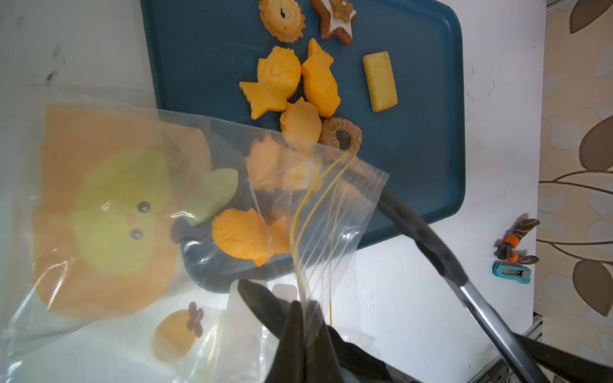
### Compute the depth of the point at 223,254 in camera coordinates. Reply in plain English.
The camera sees the point at 223,254 at a depth of 16.8cm.

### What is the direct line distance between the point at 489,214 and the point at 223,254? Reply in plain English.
The real-world distance between the point at 489,214 and the point at 223,254 is approximately 45.6cm.

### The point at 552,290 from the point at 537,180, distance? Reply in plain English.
Measured in 3D, the distance from the point at 552,290 to the point at 537,180 is 26.5cm.

